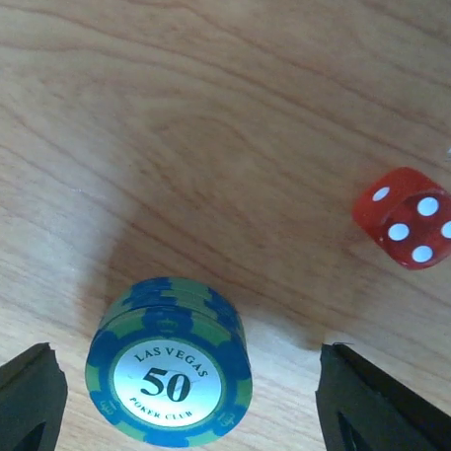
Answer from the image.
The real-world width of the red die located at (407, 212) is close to 0.8 in.
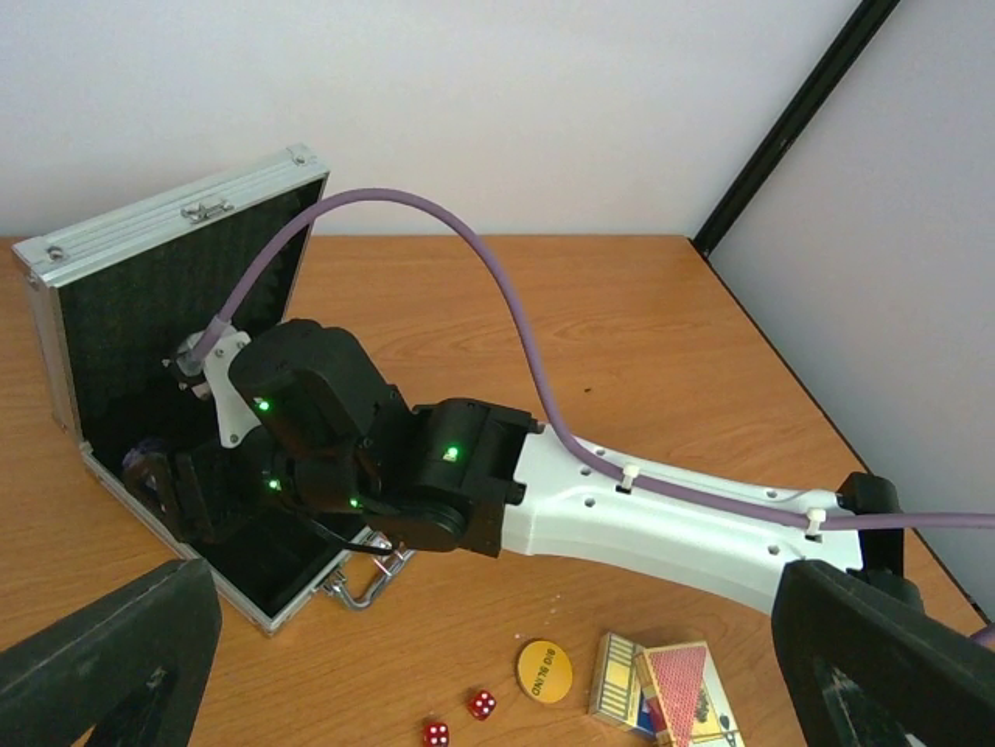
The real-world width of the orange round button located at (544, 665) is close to 1.8 in.
